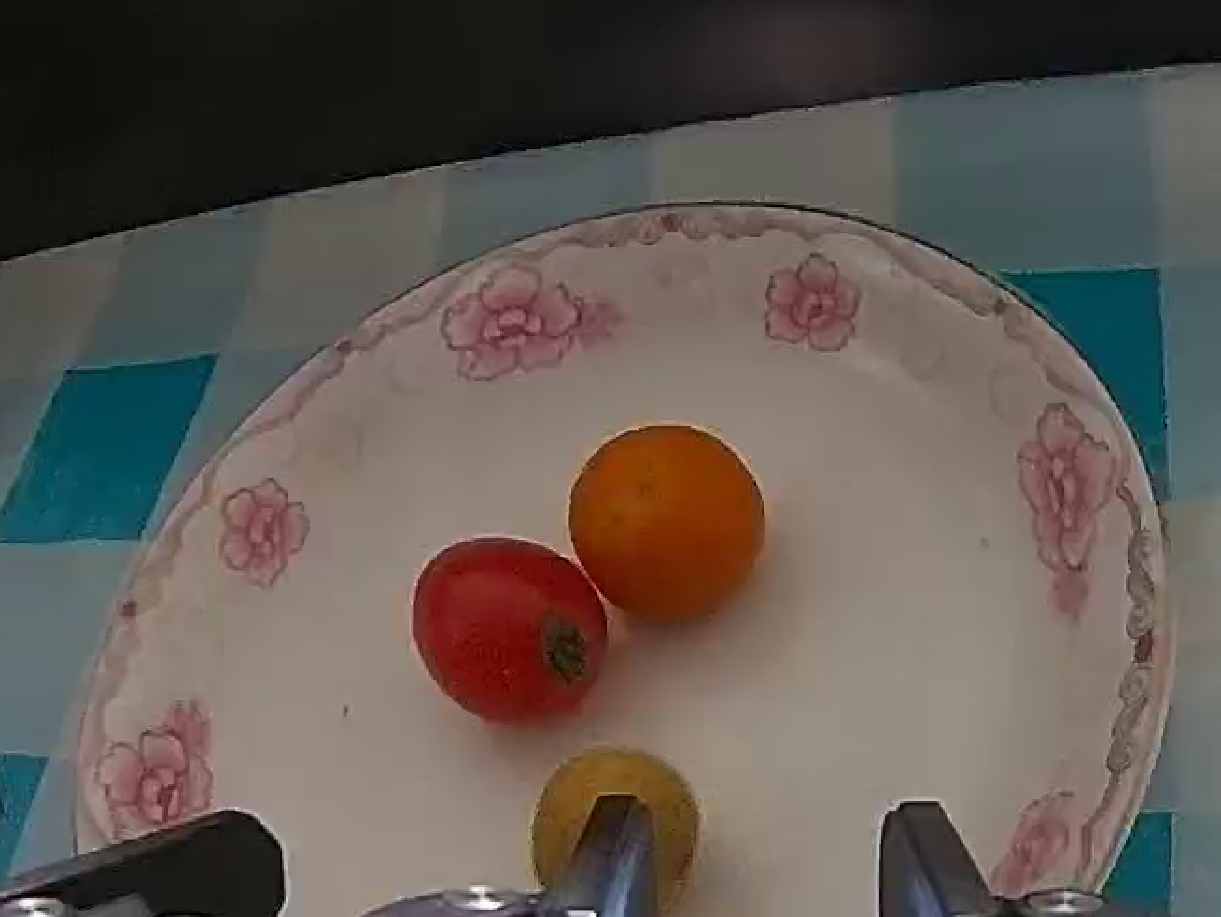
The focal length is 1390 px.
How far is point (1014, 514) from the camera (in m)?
0.221
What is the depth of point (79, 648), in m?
0.283
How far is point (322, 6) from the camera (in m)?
0.294
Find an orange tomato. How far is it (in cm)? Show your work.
Pixel: (661, 518)
Edge pixels: (604, 443), (727, 596)
Size in the image = sqrt((727 - 604)^2 + (596 - 443)^2) = 196 px
Actual size: about 3.2 cm
Depth = focal length * actual size / size in the image = 1390 * 3.2 / 196 = 22.7 cm
